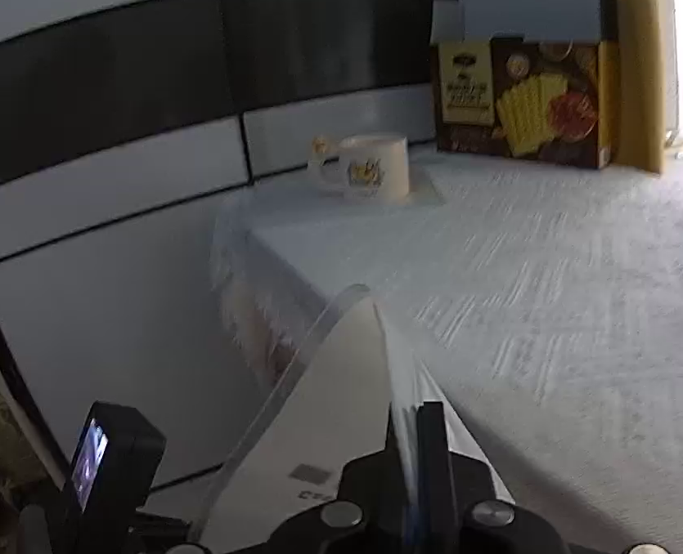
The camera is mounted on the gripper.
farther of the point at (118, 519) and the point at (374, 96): point at (374, 96)
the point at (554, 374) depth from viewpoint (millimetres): 304
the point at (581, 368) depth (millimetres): 304
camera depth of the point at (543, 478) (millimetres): 233
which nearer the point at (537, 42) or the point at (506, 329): point at (506, 329)
